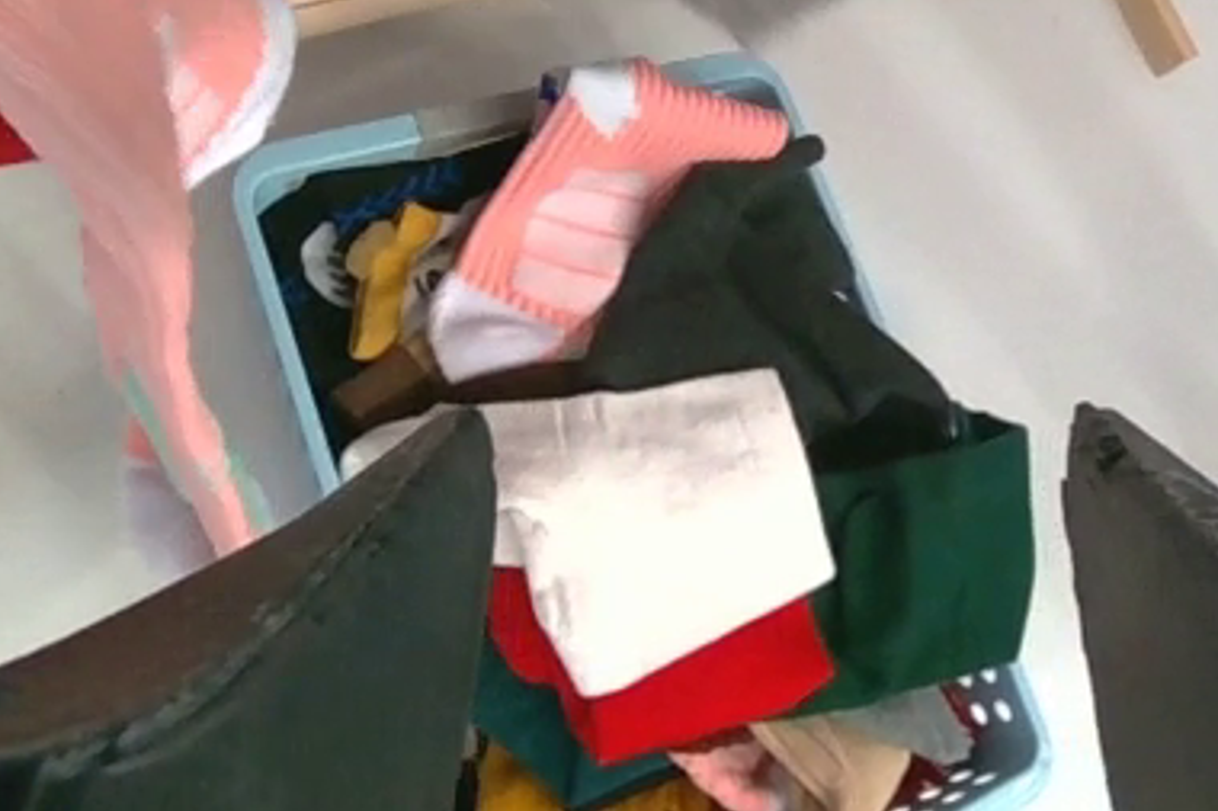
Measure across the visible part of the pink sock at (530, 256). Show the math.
Actual size ≈ 12.5 cm
Endpoints: (436, 351), (697, 90)
Size in the image = √((697 - 436)² + (351 - 90)²) = 369 px
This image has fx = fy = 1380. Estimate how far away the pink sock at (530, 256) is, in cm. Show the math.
Distance = focal length · actual size / size in the image = 1380 · 12.5 / 369 = 46.7 cm
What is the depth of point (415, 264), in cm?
48.5
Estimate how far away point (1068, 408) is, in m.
0.650
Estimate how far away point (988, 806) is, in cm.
48.2
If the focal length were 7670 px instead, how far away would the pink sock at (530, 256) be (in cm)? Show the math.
Distance = focal length · actual size / size in the image = 7670 · 12.5 / 369 = 259.8 cm
